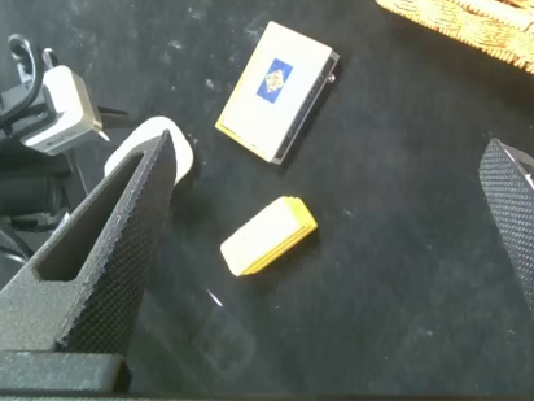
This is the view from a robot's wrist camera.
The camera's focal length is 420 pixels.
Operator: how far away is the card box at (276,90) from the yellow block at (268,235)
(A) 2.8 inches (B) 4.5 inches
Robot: (B) 4.5 inches
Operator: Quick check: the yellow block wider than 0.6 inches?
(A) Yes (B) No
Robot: (A) Yes
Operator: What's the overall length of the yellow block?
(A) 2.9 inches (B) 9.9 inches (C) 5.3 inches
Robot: (A) 2.9 inches
